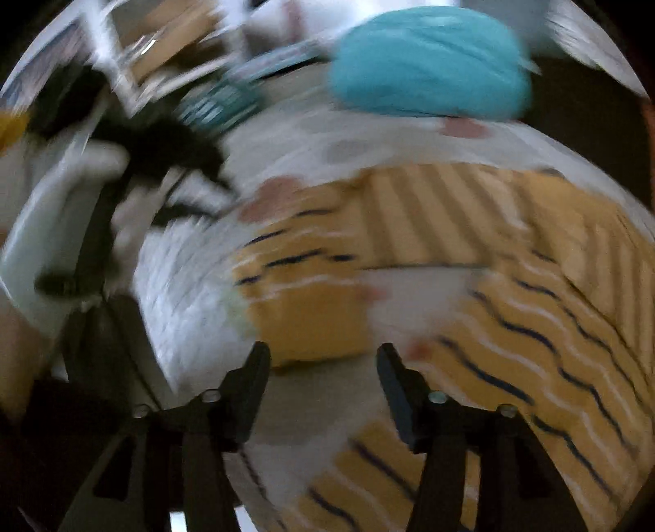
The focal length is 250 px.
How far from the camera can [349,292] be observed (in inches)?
7.77

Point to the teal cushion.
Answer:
(430,69)

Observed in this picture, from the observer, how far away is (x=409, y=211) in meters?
0.229

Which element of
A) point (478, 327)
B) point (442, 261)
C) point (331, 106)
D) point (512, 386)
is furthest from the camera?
point (331, 106)

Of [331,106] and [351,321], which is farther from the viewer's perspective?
[331,106]

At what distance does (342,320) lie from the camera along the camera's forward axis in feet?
0.610

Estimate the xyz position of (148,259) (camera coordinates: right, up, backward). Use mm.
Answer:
(-261, 29, -308)

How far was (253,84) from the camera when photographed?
0.425 meters

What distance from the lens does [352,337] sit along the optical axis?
0.178 m

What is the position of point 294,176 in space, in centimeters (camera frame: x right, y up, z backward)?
(-3.7, 13.2, -30.3)

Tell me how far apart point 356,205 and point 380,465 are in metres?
0.232

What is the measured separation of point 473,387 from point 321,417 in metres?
0.104

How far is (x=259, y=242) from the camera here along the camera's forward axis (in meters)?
0.237

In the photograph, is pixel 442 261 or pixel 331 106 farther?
pixel 331 106

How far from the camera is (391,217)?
230mm

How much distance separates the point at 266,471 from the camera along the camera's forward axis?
0.444 feet

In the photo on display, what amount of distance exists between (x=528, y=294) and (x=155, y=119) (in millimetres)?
323

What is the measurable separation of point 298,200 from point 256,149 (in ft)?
0.625
